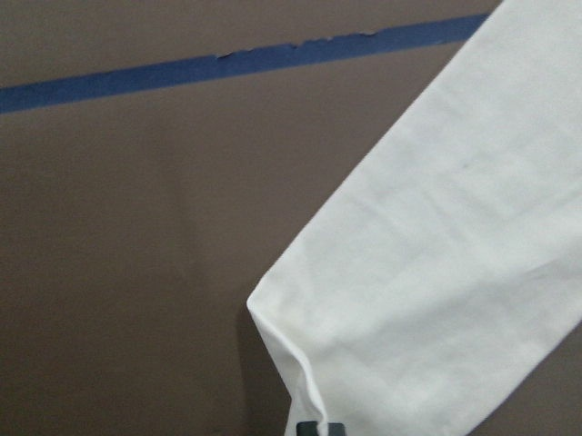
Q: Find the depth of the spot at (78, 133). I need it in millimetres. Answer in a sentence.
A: The range from the camera to the spot at (78, 133) is 177 mm.
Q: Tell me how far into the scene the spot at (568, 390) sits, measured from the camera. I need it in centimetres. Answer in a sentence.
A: The spot at (568, 390) appears at a camera distance of 20 cm.
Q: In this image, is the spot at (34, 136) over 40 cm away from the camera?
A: no
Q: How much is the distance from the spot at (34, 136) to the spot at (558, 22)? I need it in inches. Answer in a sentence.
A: The direct distance between the spot at (34, 136) and the spot at (558, 22) works out to 9 in.
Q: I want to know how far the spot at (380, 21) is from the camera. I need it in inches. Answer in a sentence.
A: The z-distance from the camera to the spot at (380, 21) is 7 in.
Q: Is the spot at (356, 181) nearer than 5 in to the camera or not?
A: no
